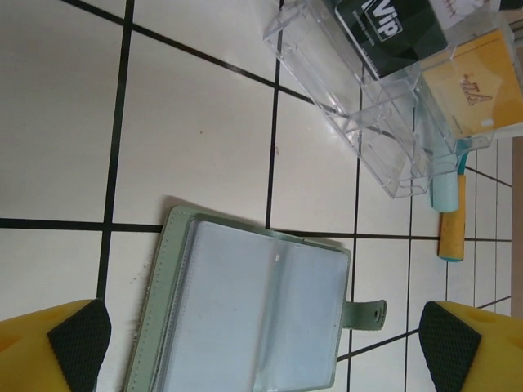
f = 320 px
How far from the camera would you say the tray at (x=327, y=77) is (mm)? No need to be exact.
about 254 millimeters
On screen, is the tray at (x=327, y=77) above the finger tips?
yes
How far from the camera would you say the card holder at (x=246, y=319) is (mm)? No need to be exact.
about 193 millimeters
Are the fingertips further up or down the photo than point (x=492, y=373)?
up
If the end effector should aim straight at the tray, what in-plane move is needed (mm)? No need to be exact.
right 50 millimeters, up 44 millimeters
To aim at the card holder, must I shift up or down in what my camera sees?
down
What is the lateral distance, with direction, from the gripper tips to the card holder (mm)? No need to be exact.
left 10 millimeters
